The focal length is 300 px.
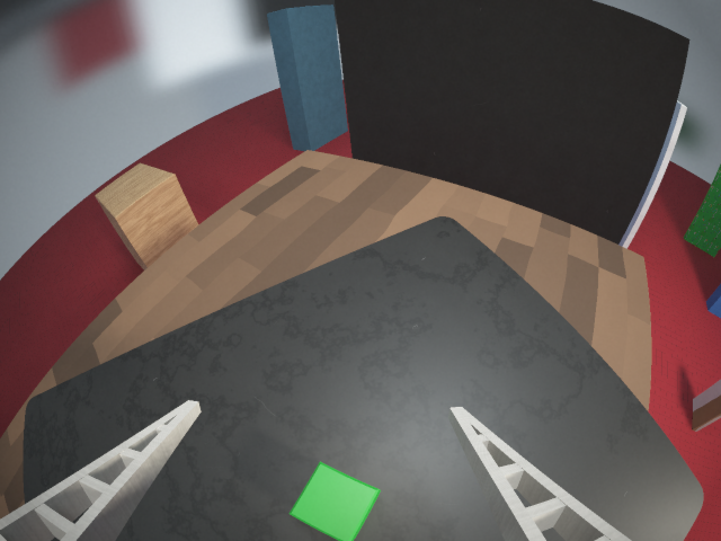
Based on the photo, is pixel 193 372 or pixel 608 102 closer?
pixel 193 372

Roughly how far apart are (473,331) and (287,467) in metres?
0.17

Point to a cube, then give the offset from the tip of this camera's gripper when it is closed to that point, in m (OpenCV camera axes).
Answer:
(335, 503), offset (0.000, 0.075, 0.038)

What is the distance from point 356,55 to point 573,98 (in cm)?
37.6

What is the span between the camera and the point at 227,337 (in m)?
0.25

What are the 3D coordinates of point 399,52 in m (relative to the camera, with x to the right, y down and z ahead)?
(0.065, -0.365, 0.417)

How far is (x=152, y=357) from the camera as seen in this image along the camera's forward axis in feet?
0.77

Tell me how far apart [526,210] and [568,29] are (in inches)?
10.70

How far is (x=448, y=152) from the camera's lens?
1.651 ft

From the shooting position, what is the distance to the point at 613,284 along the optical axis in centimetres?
24.6

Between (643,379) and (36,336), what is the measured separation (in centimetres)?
284.7

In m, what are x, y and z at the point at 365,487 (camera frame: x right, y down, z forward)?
(0.003, 0.114, 0.132)

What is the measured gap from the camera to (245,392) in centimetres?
21.1

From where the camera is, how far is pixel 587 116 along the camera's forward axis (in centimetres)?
31.5

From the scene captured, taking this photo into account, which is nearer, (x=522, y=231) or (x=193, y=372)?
(x=193, y=372)

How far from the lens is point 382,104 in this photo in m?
0.51

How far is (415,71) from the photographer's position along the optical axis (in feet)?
1.41

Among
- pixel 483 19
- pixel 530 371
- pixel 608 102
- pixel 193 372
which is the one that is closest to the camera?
pixel 530 371
